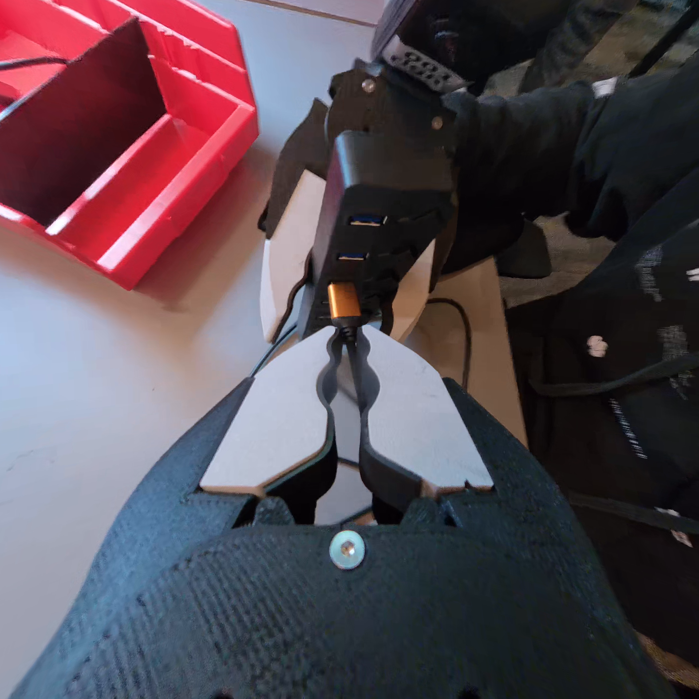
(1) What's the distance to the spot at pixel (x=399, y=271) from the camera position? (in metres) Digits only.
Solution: 0.147
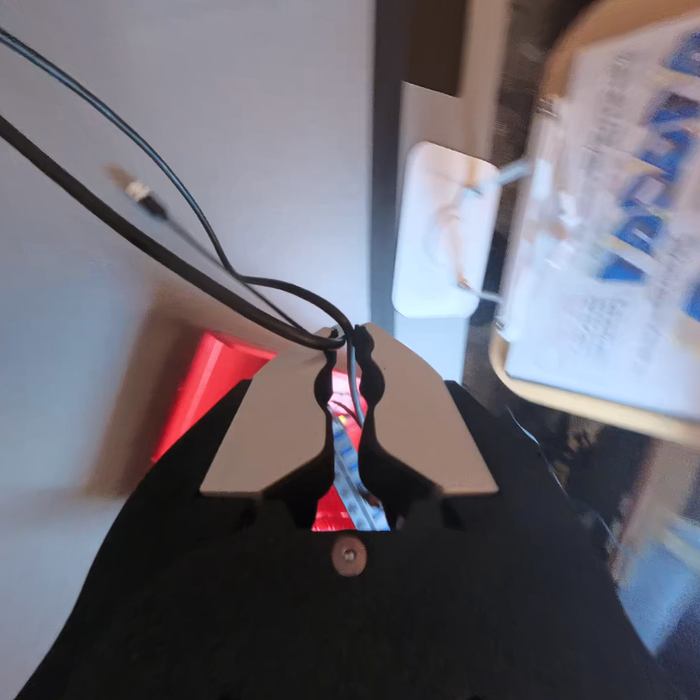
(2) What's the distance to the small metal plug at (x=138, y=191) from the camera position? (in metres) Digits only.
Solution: 0.260
